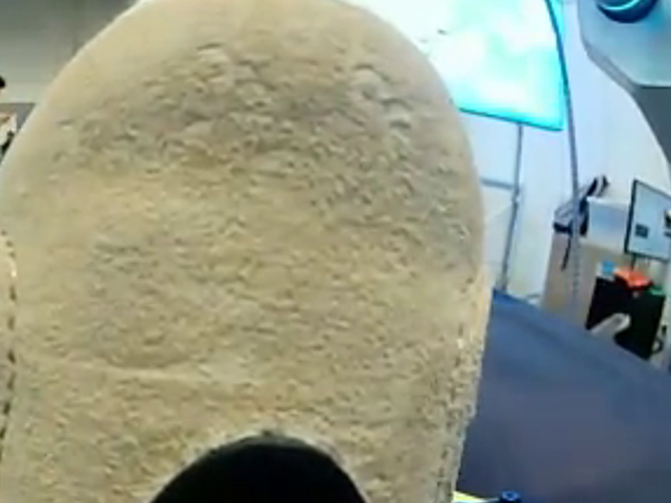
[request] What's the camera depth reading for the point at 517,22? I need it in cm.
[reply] 190 centimeters.
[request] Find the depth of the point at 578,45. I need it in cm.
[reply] 289 centimeters.
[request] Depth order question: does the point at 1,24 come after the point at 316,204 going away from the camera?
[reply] Yes.
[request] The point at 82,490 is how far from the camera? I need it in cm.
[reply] 4 centimeters.
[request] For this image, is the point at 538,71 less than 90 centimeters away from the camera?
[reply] No.
